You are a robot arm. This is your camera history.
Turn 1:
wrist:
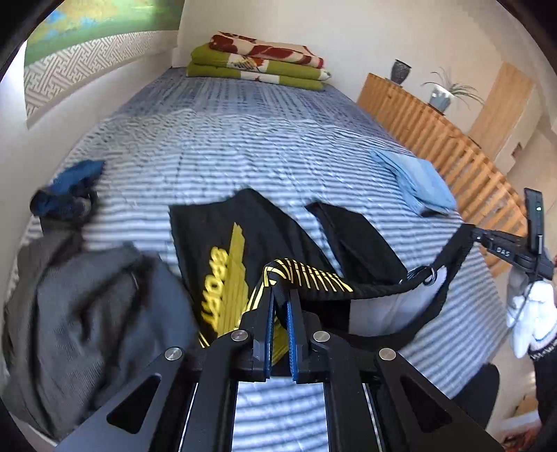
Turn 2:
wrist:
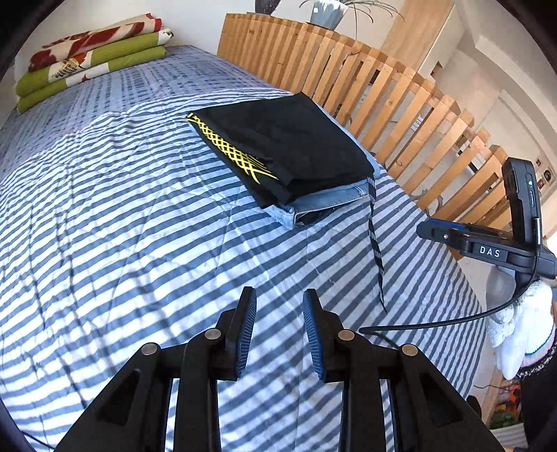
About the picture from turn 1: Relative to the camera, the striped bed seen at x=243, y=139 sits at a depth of sixty centimetres.
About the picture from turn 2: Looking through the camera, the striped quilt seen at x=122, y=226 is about twenty-two centimetres away.
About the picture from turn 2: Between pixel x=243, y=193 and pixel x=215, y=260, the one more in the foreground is pixel x=215, y=260.
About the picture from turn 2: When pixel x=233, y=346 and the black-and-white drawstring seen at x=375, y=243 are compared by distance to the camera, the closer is pixel x=233, y=346.
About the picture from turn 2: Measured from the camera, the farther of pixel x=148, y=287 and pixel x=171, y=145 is pixel x=171, y=145.
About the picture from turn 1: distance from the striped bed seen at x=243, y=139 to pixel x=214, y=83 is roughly seventy-five centimetres
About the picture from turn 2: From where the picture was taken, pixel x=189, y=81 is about fifty-one centimetres away.
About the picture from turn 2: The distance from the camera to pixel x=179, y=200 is twenty-six centimetres.
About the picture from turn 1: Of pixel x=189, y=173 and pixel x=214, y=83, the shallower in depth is pixel x=189, y=173.
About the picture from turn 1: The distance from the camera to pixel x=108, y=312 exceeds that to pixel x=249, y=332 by twelve centimetres.
